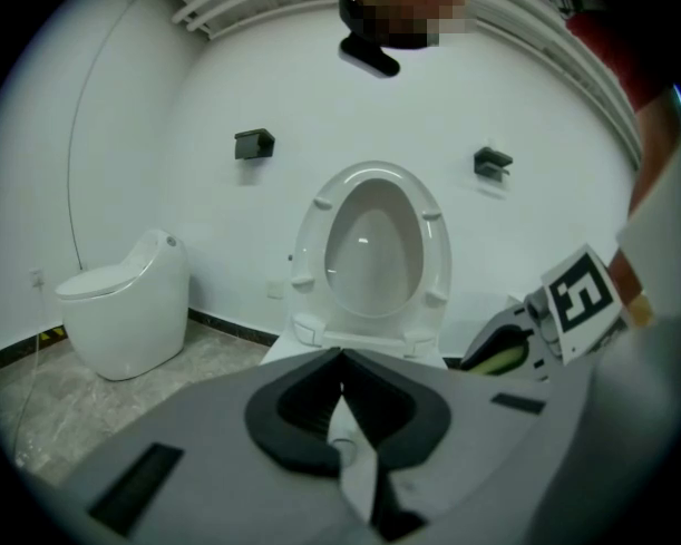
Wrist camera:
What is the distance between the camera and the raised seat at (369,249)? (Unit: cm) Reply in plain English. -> From the lens, the raised seat at (369,249) is about 40.3 centimeters away.
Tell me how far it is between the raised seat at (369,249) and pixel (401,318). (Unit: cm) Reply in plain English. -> The Euclidean distance from the raised seat at (369,249) to pixel (401,318) measures 17.8 centimeters.
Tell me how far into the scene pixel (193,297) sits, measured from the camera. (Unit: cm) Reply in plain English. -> From the lens, pixel (193,297) is about 89.7 centimeters away.
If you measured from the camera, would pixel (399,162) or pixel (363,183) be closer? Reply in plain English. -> Pixel (399,162) and pixel (363,183) differ in depth, and the closer of them is pixel (363,183).
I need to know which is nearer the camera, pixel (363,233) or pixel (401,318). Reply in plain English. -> Of pixel (401,318) and pixel (363,233), the one nearer the lens is pixel (401,318).
